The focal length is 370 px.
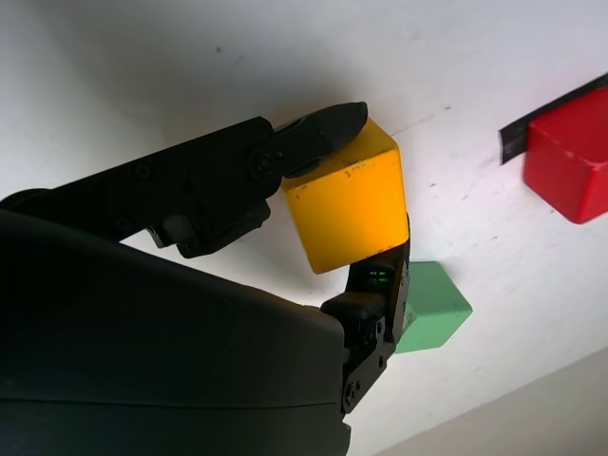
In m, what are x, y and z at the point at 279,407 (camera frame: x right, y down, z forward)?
(-0.007, 0.037, 0.078)

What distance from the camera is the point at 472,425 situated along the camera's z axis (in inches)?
24.42

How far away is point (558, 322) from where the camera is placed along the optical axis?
45.2 centimetres

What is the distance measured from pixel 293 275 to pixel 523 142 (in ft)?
0.536

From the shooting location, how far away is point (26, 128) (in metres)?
0.138

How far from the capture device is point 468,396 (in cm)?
56.6

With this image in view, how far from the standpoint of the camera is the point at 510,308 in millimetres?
385

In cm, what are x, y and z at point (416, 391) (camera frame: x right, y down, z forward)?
(13.5, 21.1, 48.0)

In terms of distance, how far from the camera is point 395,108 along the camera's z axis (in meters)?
0.179

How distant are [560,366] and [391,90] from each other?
2.050ft

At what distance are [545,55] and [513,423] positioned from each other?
652mm

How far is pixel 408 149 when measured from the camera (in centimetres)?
19.9

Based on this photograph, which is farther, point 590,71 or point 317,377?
point 590,71

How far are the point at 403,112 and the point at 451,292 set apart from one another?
13.2 centimetres

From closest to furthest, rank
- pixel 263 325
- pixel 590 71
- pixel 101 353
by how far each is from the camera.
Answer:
pixel 101 353 < pixel 263 325 < pixel 590 71

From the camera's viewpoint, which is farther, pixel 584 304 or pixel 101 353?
pixel 584 304

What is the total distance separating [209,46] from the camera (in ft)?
0.449
